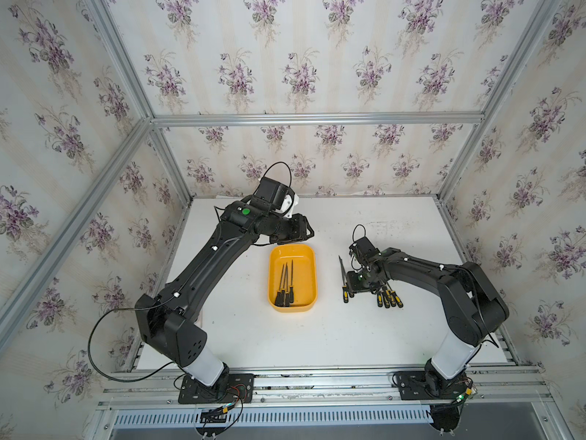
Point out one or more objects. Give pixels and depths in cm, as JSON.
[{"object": "aluminium mounting rail", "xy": [358, 387], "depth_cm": 76.4}]
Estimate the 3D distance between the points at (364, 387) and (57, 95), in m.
1.08
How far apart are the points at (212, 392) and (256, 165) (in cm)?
82.2
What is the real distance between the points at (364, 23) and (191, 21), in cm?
49.7
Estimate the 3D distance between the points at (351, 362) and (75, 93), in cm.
104.2
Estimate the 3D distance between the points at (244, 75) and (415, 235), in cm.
87.2
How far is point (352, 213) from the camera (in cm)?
117.2
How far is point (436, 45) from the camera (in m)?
0.82
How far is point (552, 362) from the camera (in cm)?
76.6
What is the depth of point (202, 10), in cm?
74.3
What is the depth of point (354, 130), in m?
1.04
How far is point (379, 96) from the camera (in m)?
0.94
